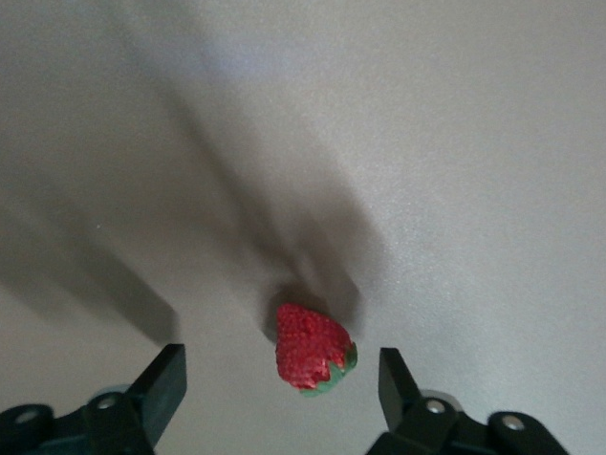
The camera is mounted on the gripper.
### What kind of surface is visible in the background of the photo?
A plain, light grey surface

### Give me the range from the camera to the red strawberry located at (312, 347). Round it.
0.14 meters.

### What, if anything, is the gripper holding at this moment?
The gripper is not holding anything, as its jaws are open.

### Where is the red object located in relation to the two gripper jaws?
Between the two jaws, slightly ahead of them

